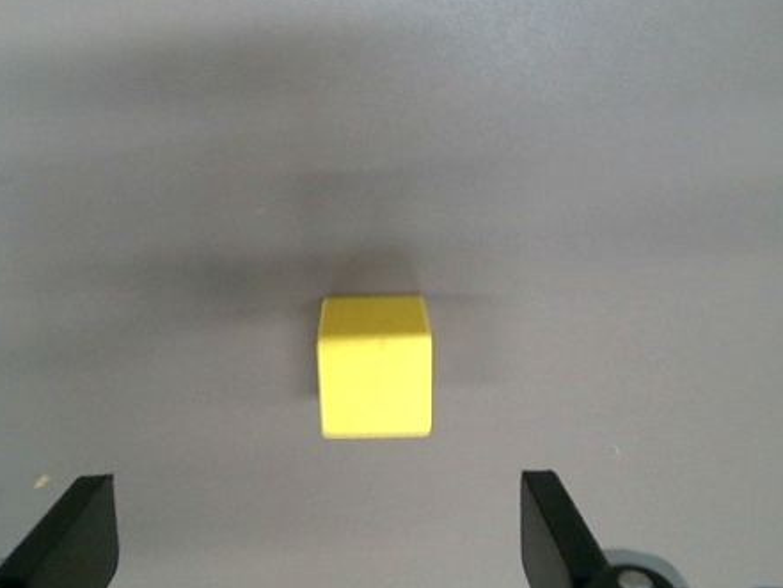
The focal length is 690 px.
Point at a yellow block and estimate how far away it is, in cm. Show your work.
Location: (373, 338)
Edges: (373, 295), (377, 435)
Apparent span = √((377 - 373)² + (435 - 295)²) = 140 px
Actual span ≈ 6.7 cm
Distance = focal length · actual span / apparent span = 690 · 6.7 / 140 = 33.0 cm
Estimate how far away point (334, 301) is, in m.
0.343
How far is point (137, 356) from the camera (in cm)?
35.5
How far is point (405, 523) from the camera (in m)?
0.385
